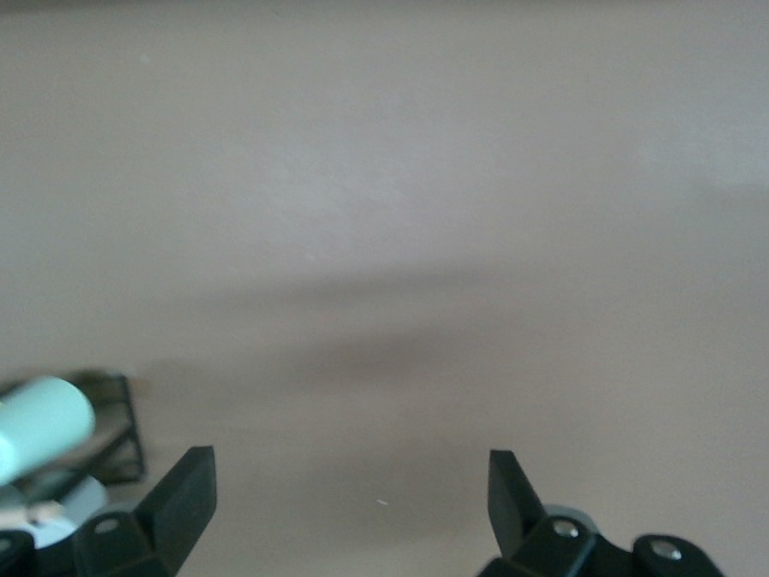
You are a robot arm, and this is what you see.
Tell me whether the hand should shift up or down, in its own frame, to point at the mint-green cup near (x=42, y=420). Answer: down
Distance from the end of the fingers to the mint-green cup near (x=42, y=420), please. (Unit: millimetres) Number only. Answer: 407
